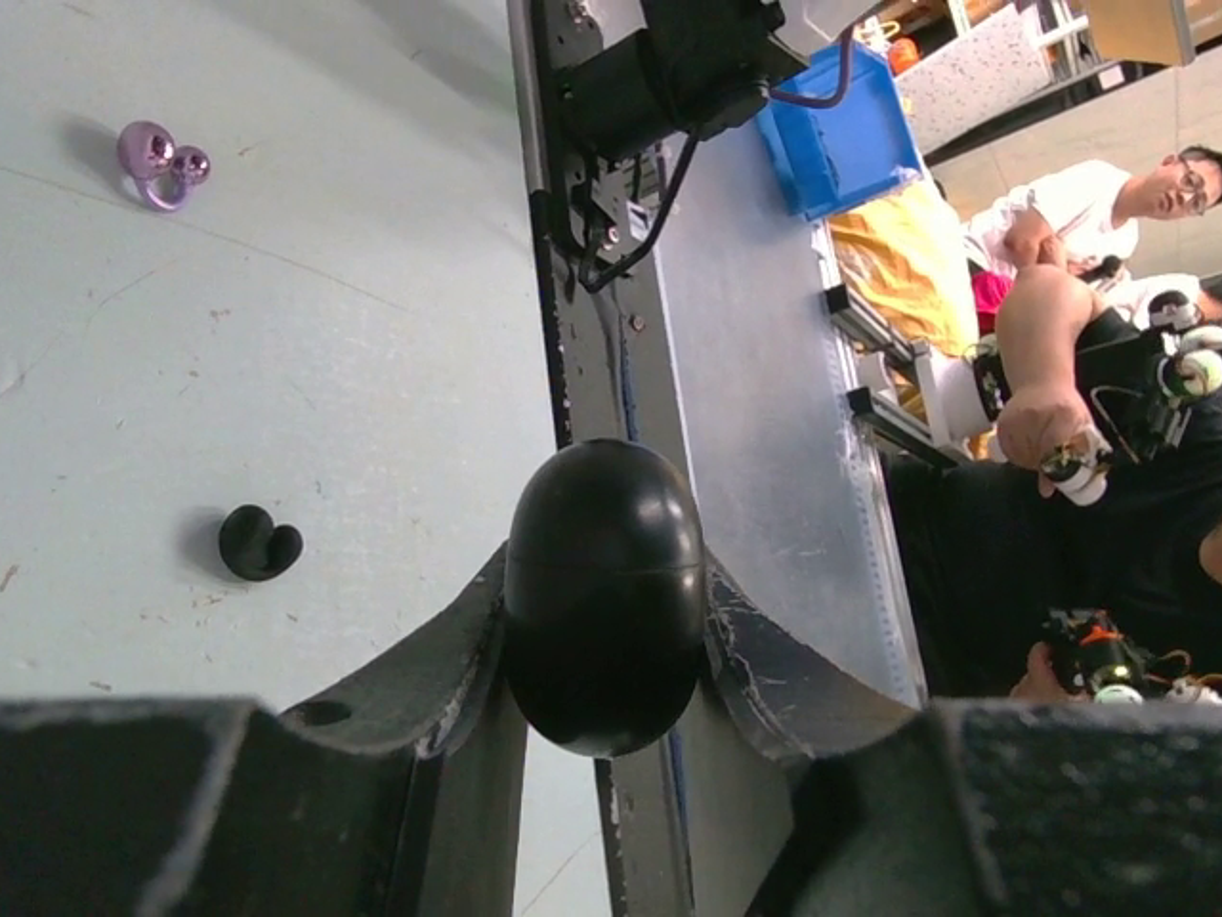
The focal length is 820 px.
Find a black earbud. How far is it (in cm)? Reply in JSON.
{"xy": [260, 545], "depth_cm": 26.3}
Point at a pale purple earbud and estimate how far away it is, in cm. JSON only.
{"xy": [155, 161], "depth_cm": 26.4}
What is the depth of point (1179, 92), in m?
3.705
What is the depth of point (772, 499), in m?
0.644
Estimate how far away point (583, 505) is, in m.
0.095
